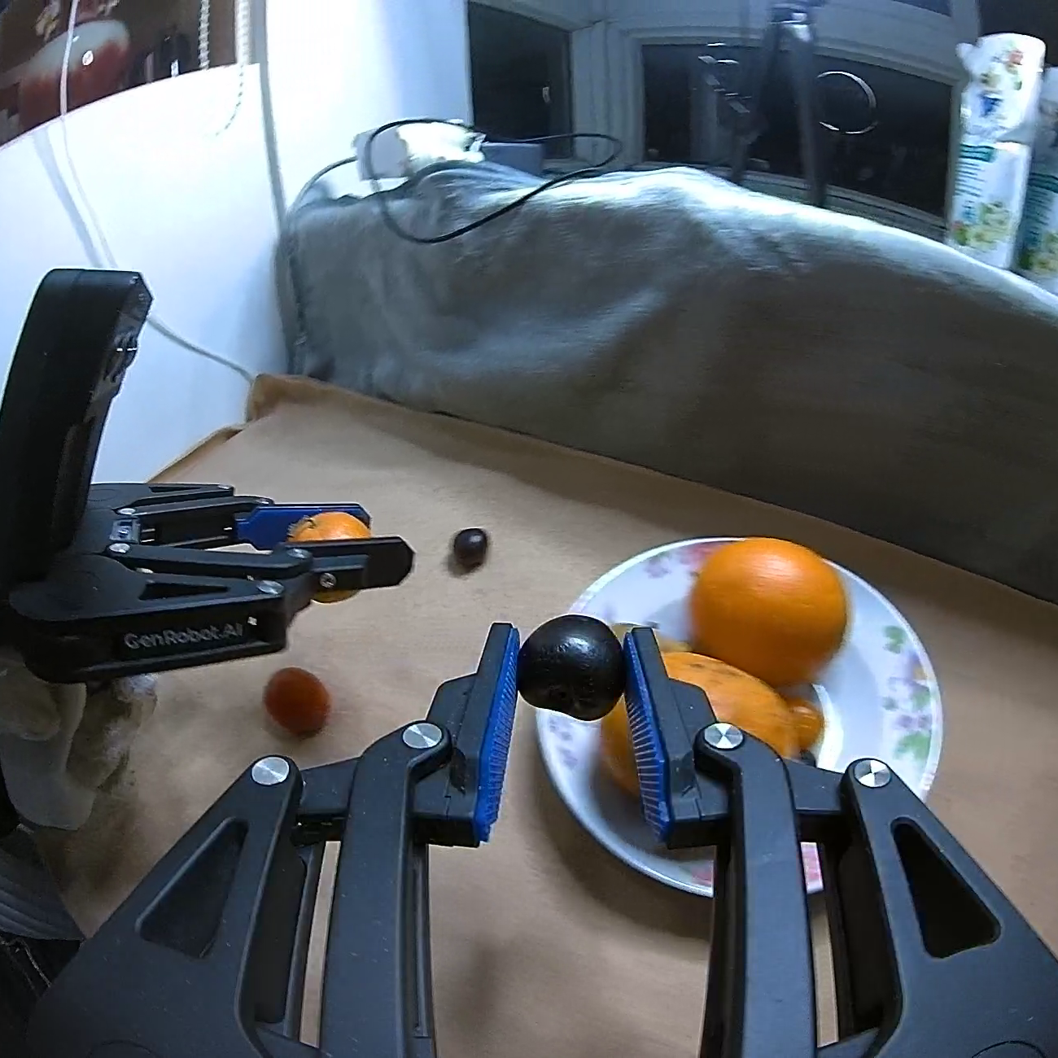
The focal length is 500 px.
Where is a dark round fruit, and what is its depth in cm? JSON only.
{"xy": [572, 662], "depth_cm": 11.3}
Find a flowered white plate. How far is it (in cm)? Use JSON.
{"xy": [876, 692], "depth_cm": 19.1}
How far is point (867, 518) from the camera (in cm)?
26.2
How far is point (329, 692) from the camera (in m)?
0.225
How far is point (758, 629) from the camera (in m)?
0.187
